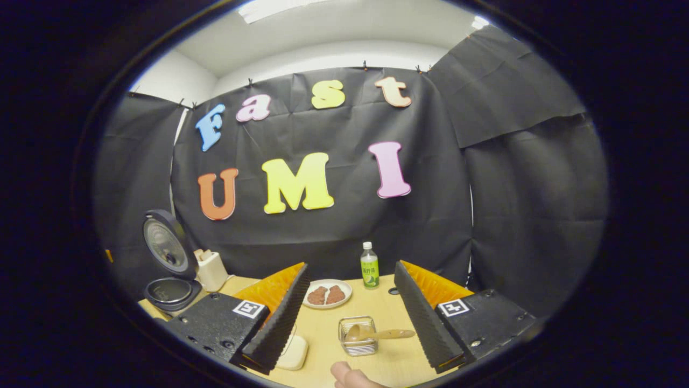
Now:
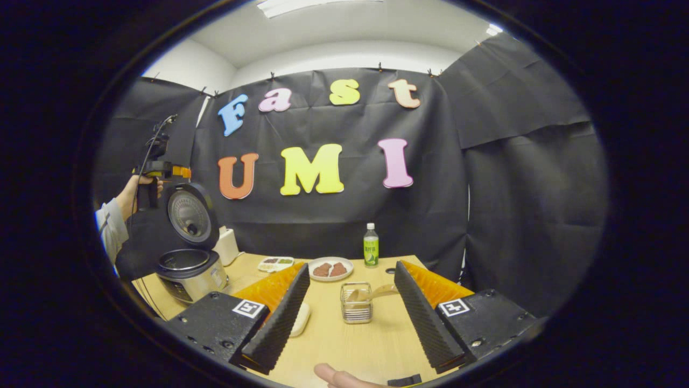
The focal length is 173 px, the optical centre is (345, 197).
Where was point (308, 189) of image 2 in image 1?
[294, 206]
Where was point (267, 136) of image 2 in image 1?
[246, 149]
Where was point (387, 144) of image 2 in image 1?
[378, 148]
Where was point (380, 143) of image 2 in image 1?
[370, 148]
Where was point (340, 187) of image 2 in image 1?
[329, 201]
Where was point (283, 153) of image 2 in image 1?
[264, 166]
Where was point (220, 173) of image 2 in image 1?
[200, 192]
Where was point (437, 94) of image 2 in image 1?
[429, 91]
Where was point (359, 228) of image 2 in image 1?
[355, 246]
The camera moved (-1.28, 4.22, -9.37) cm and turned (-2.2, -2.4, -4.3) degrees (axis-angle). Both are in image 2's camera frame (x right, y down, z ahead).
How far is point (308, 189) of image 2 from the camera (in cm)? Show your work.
Match in image 1: (294, 206)
Lens distortion: small
Corrected for the turn = (294, 206) rotated by (2.2, 2.4, 4.3) degrees = (302, 196)
Disparity in y = 196 − 189 = 7 px, too small to triangulate
Depth by eye ≈ 87.4 cm
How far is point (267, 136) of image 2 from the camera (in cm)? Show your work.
Match in image 1: (246, 149)
Lens distortion: too large to triangulate
Depth by eye ≈ 87.2 cm
